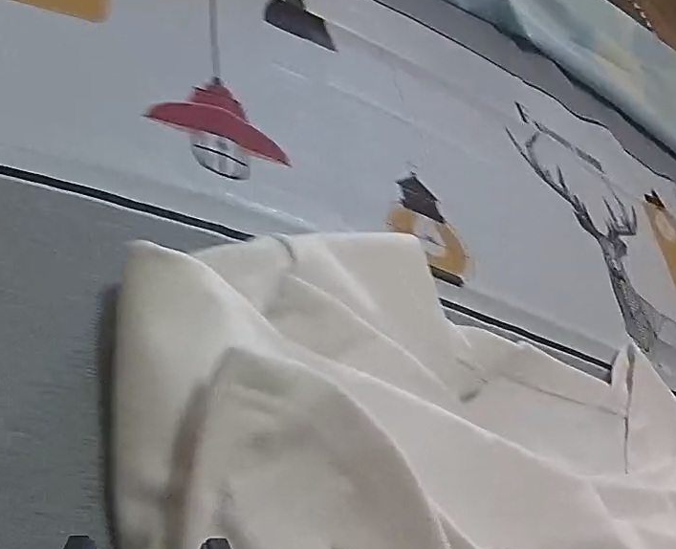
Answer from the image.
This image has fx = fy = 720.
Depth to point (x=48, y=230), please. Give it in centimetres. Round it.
Around 27 centimetres

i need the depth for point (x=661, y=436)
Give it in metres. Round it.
Around 0.46 metres

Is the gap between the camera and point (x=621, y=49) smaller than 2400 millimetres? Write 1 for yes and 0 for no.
1

